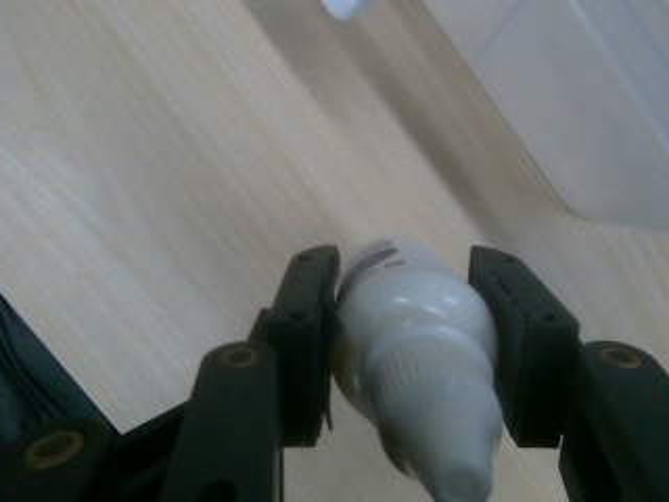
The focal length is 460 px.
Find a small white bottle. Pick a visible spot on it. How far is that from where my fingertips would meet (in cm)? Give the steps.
Where the fingertips would meet: pixel (394, 277), depth: about 11.2 cm
Small white bottle: pixel (412, 354), depth: about 7.2 cm
Forward = object depth - fingertip depth = 7.2 - 11.2 = -4.0 cm
Right of the fingertips: about 0.0 cm
Down from the fingertips: about 1.0 cm
Total distance = sqrt(forward^2 + right^2 + down^2) = sqrt((-4.0)^2 + 0.0^2 + 1.0^2) = 4.1 cm
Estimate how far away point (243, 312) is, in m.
0.20
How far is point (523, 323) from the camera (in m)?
0.08
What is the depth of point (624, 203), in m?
0.19
